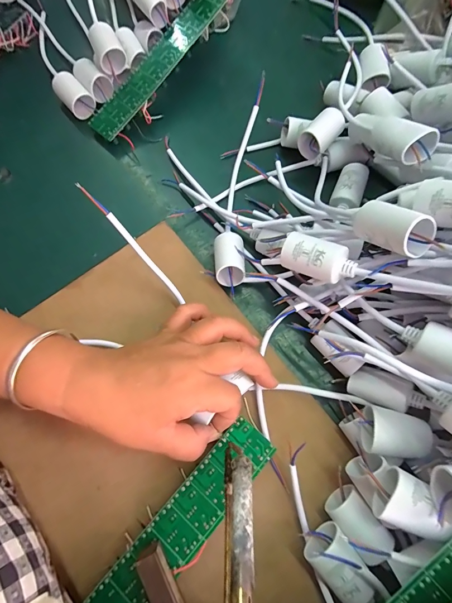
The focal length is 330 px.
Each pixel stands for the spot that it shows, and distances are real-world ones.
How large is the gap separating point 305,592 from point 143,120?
0.448m

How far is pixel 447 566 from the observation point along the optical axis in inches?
7.46

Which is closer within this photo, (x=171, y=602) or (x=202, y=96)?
(x=171, y=602)

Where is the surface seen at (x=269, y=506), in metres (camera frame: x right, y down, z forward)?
(0.034, 0.160, 0.256)

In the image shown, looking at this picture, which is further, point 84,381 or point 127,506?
point 127,506

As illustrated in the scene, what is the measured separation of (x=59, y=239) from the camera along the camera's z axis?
1.375 ft

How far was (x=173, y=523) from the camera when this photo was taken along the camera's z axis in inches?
9.43

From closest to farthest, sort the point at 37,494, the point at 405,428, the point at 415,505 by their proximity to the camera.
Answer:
the point at 415,505
the point at 405,428
the point at 37,494

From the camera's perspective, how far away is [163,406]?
212mm

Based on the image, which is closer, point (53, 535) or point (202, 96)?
point (53, 535)

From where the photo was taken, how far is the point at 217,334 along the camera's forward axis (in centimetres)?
24.7

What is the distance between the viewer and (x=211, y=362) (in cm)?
23.4

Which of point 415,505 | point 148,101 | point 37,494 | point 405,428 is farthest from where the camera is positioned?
point 148,101

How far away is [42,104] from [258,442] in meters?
0.421

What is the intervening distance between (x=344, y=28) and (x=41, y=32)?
36.6 cm

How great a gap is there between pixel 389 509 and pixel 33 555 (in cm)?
20.8

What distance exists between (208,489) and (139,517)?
5.9cm

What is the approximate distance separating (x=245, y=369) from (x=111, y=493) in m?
0.147

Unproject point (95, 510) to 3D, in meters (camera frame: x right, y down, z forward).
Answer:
(-0.102, 0.163, 0.255)

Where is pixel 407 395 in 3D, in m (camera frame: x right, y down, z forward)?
(0.135, 0.070, 0.243)

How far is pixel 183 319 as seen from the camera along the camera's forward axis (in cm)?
26.3

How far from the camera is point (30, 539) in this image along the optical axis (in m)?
0.184

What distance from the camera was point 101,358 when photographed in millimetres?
232
